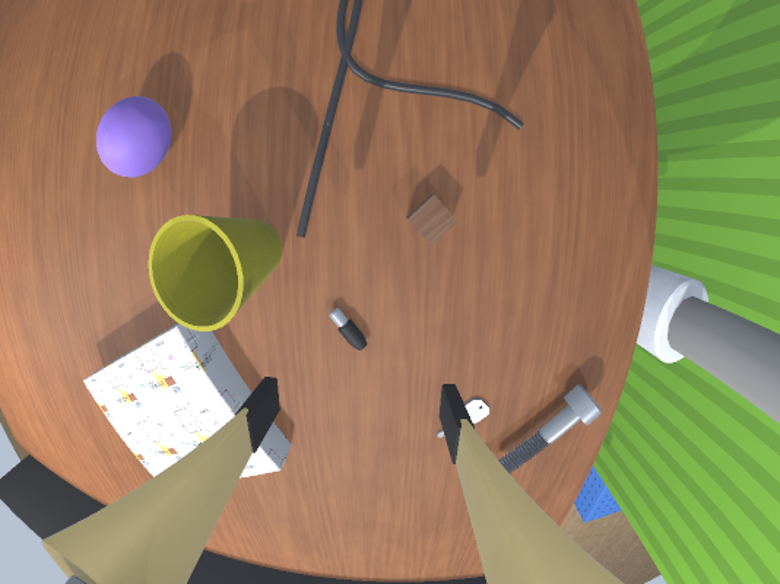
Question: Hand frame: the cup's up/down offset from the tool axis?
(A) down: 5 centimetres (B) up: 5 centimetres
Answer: (B) up: 5 centimetres

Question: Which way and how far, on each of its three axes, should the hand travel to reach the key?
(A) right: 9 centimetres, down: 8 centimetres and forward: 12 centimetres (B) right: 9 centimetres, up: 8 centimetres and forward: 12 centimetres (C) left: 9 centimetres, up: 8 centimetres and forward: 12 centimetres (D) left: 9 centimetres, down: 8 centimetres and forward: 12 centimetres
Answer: (A) right: 9 centimetres, down: 8 centimetres and forward: 12 centimetres

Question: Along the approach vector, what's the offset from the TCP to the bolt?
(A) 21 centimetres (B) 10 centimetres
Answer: (B) 10 centimetres

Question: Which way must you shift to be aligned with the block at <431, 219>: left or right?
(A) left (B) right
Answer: (B) right

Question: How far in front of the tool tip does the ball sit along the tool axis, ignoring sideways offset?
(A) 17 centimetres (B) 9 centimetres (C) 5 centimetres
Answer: (C) 5 centimetres

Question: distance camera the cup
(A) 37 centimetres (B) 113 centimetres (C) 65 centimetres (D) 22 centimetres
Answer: (D) 22 centimetres

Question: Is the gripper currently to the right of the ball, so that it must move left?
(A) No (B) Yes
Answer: (B) Yes

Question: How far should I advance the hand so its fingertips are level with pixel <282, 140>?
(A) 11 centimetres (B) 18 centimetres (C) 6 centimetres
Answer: (A) 11 centimetres

